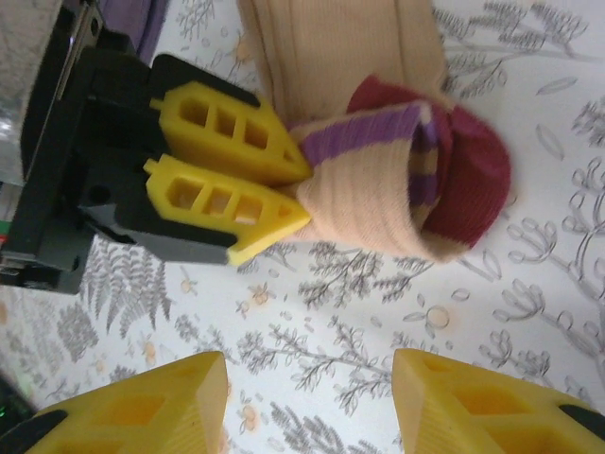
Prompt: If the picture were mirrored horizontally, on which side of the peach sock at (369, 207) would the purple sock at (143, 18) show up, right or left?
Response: right

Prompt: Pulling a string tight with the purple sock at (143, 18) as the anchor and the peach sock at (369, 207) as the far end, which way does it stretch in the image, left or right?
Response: right

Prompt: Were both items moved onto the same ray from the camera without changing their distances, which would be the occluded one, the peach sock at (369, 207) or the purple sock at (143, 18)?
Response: the purple sock

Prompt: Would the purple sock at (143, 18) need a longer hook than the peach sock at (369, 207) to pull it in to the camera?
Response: yes

